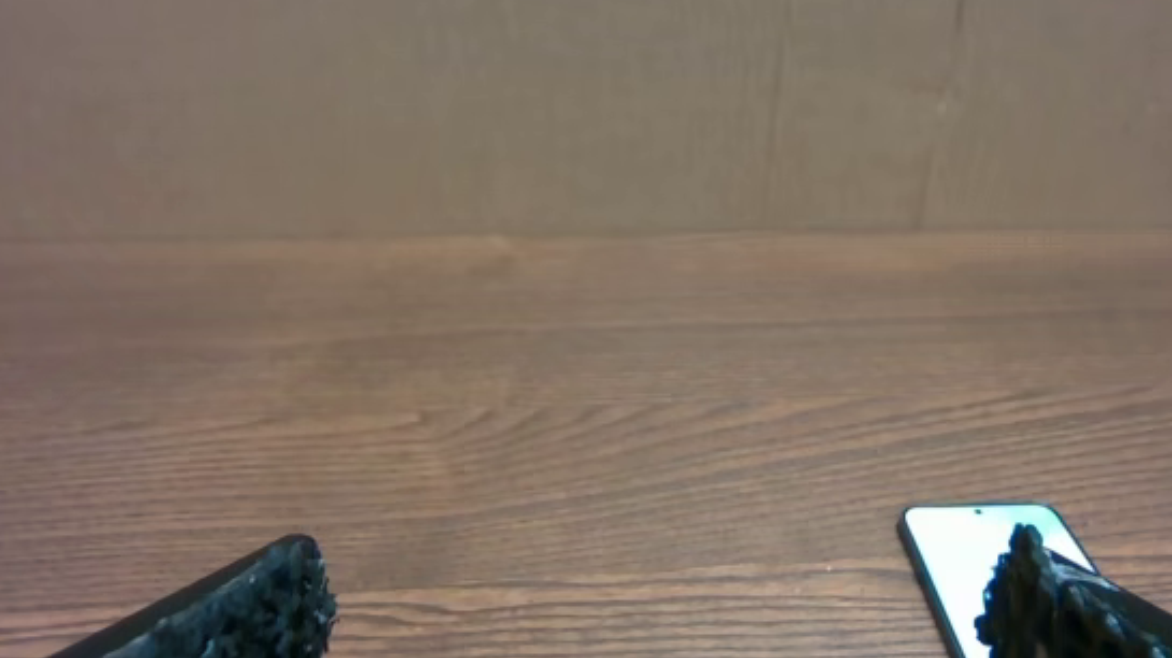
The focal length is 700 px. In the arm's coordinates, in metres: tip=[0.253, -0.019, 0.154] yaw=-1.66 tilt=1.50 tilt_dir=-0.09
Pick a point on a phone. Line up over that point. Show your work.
Phone: at (955, 538)
Going straight down, the gripper lands: below the image
Gap right in the image ≈ 0.135 m
Gap up in the image ≈ 0.158 m
Image right, in the arm's axes = (cos(yaw), sin(yaw)) = (cos(-1.66), sin(-1.66)) = (-0.089, -0.996)
Image up, in the arm's axes = (-sin(yaw), cos(yaw)) = (0.996, -0.089)
Move = gap right × image right + gap up × image up = 0.135 × (-0.089, -0.996) + 0.158 × (0.996, -0.089) = (0.145, -0.149) m
Goal = tip + move = (0.253, -0.019) + (0.145, -0.149) = (0.398, -0.168) m
Distance to move = √(0.145² + (-0.149)²) = 0.208 m
Lined up to begin with (within 0.02 m)? 0.208 ≥ 0.02, so no
